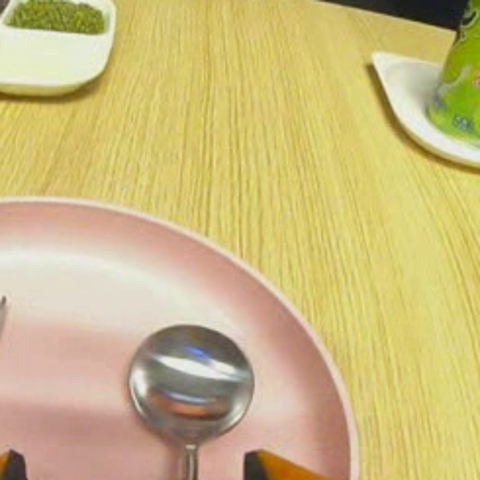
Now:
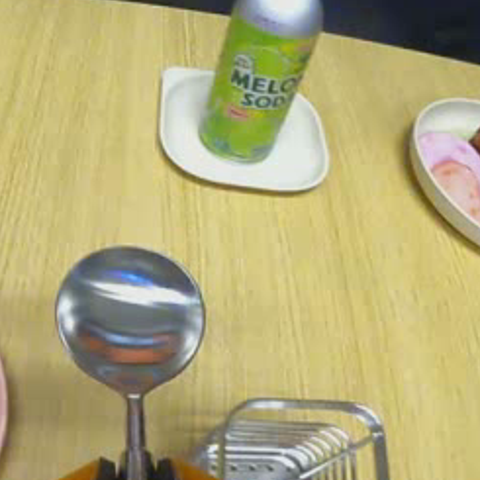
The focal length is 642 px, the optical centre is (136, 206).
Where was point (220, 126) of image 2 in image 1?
[465, 100]
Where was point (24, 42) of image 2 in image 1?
[204, 19]
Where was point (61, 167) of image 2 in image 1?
[292, 138]
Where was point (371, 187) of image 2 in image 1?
out of view
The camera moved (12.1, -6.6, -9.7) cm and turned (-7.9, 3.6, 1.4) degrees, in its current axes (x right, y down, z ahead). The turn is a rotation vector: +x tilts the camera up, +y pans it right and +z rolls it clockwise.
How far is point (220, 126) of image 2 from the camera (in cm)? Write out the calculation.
Same point in image 1: (465, 100)
Lens distortion: too large to triangulate
Estimated depth ≈ 46.3 cm
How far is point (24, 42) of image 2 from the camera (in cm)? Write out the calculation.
Same point in image 1: (204, 19)
Lens distortion: too large to triangulate
Estimated depth ≈ 56.7 cm
